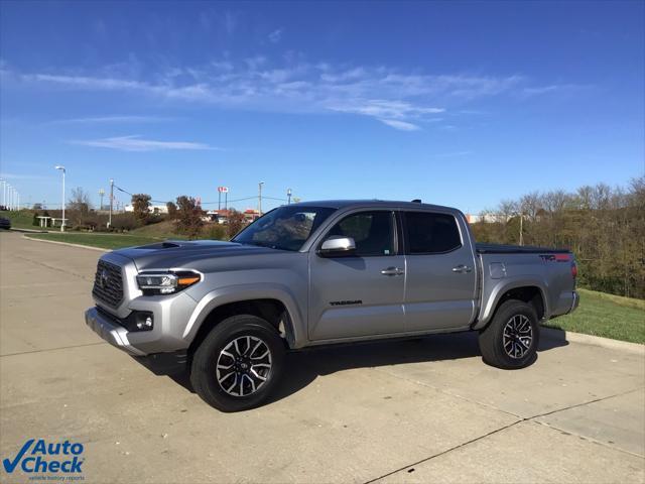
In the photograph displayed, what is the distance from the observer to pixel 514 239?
151 feet

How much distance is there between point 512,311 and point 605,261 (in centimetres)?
3127

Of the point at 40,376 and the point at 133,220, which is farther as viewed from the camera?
the point at 133,220

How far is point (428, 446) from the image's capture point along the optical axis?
408 cm

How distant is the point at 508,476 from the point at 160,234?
5193 cm

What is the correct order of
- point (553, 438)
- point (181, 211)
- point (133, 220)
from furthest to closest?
point (133, 220) > point (181, 211) > point (553, 438)

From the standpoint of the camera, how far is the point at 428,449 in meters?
4.03

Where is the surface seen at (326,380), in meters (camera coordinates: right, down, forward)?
(0.04, 1.44, 5.61)

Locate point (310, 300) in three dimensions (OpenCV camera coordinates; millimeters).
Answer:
(-107, 545, 4996)

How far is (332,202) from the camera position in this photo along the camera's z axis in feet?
19.5

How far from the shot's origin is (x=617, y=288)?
3341cm

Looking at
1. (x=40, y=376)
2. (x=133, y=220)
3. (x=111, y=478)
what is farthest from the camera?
(x=133, y=220)

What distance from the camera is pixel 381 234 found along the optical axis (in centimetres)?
570

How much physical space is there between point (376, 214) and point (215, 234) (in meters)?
32.0

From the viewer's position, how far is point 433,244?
237 inches

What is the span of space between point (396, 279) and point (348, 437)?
182 centimetres

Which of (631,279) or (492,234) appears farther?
(492,234)

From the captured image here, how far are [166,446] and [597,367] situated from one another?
5358mm

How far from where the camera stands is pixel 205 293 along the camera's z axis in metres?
4.45

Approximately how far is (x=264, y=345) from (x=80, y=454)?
5.38 feet

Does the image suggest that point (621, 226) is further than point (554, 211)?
No

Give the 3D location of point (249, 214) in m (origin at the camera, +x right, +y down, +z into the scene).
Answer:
(-7.25, -2.75, 53.59)

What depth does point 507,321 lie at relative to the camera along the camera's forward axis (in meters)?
6.31
